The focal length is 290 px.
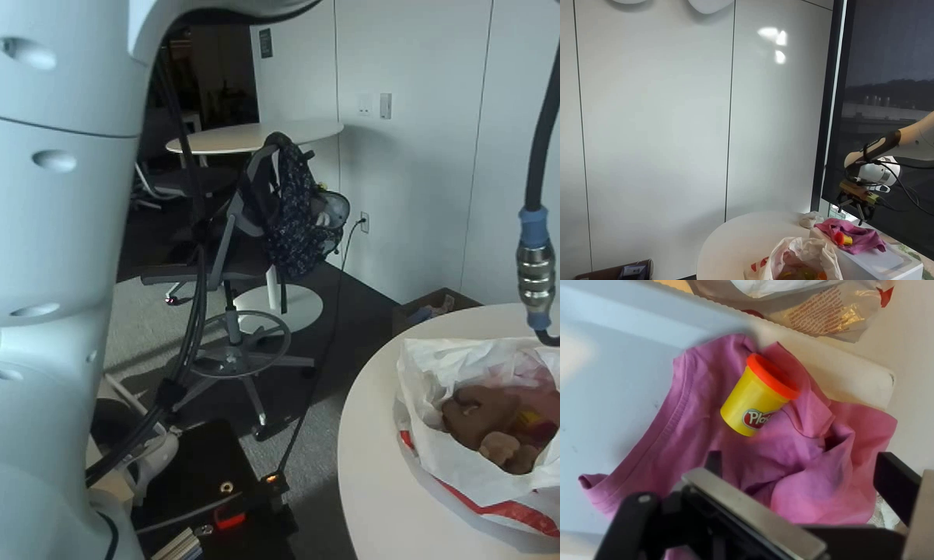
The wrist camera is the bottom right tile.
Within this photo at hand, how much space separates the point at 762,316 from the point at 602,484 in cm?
27.1

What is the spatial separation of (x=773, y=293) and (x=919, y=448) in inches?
16.09

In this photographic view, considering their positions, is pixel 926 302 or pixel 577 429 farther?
pixel 926 302

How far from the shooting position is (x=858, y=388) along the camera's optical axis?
0.989ft

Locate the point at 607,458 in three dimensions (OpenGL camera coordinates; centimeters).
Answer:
(-12.5, -3.4, -25.5)

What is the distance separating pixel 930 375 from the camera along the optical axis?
1.614 feet

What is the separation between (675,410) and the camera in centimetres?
23.6

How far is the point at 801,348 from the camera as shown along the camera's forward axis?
0.887 ft

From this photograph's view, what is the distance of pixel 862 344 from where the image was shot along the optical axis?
440 mm

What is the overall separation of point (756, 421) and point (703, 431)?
47 millimetres

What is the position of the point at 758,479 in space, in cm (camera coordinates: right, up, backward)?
(1.1, -5.5, -26.6)

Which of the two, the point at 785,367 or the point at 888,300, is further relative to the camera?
the point at 888,300

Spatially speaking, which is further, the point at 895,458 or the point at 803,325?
the point at 803,325

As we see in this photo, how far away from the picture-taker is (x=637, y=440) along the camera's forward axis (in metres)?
0.257

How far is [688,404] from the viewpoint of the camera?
9.39 inches

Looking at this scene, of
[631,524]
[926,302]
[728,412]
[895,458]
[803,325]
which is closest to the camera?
[631,524]

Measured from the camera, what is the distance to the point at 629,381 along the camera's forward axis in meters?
0.244

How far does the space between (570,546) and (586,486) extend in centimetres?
10.3

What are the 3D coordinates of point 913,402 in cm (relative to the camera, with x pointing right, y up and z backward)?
(28.7, 3.0, -49.6)

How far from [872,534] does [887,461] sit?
0.069m

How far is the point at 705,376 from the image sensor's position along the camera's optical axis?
0.241 m

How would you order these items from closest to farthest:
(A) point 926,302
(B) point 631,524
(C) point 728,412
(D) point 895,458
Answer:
(B) point 631,524 < (D) point 895,458 < (C) point 728,412 < (A) point 926,302

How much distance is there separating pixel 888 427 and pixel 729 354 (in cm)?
17.9
